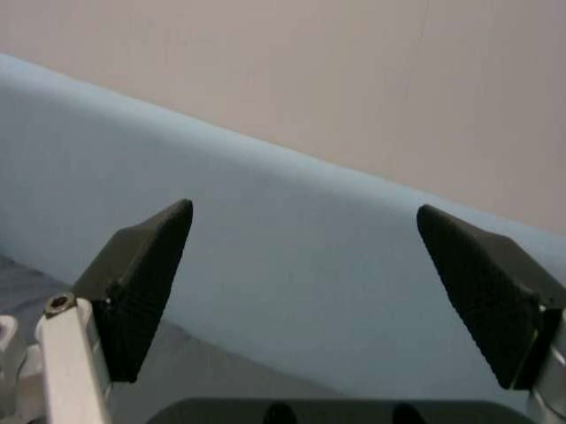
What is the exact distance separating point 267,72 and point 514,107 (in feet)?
1.787

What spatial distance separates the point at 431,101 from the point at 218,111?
494 mm

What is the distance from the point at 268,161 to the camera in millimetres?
598

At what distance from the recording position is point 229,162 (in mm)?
602

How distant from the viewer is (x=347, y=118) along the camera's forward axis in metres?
0.674

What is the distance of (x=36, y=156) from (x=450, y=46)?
0.955 metres

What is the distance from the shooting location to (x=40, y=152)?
26.22 inches

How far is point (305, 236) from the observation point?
0.602m

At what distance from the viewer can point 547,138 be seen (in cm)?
61.6

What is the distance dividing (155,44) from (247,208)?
0.387 m

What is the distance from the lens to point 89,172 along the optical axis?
0.656m

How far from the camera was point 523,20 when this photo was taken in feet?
1.891

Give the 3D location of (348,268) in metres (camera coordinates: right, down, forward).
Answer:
(0.142, 0.086, 0.601)

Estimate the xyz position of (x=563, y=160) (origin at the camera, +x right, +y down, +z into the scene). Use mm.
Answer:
(616, -86, 620)

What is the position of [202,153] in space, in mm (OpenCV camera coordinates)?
(-163, -95, 605)

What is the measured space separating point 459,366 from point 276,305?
402mm

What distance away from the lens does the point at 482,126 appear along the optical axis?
63.4 cm

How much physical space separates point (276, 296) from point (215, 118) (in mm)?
356
